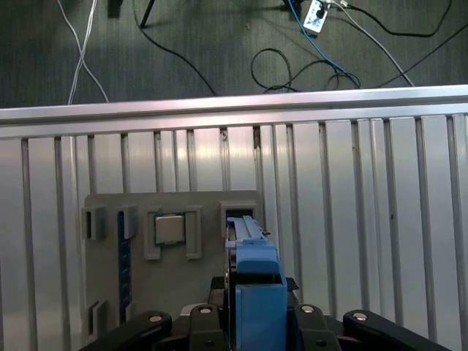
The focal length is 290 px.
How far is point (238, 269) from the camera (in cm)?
12.1
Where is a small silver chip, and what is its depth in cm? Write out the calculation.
Pixel: (170, 228)
Opposite edges: (169, 215), (170, 243)
Apparent span = √((170 - 169)² + (243 - 215)²) = 28 px
Real span ≈ 3.2 cm
Distance = focal length · real span / apparent span = 290 · 3.2 / 28 = 33.1 cm
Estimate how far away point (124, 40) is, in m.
1.19
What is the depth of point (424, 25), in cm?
121.6
